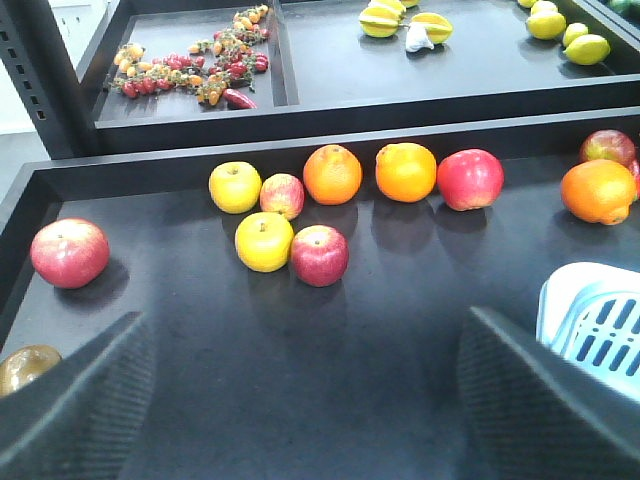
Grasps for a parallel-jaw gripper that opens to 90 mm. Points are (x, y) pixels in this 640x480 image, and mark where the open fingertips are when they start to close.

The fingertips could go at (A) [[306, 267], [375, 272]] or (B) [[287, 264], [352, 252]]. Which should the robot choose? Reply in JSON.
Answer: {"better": "B", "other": "finger_hits_object"}

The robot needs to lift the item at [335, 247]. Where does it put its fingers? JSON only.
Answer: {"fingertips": [[286, 259], [354, 257]]}

